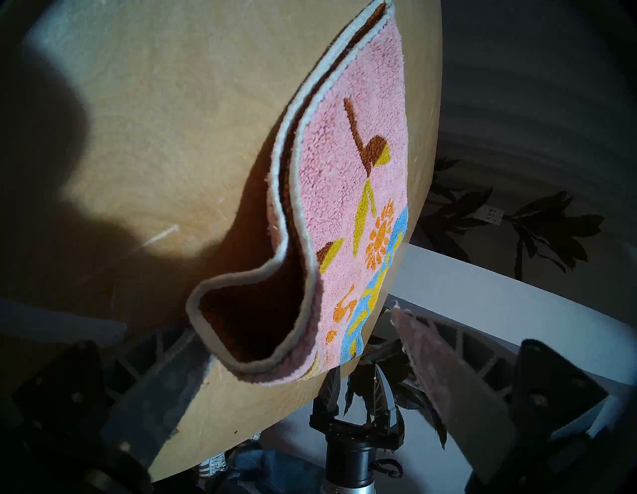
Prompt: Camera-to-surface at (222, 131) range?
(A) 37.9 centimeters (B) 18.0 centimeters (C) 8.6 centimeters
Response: C

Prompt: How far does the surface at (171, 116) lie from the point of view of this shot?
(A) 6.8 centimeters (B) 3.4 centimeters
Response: A

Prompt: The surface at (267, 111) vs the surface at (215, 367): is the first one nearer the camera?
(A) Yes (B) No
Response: A

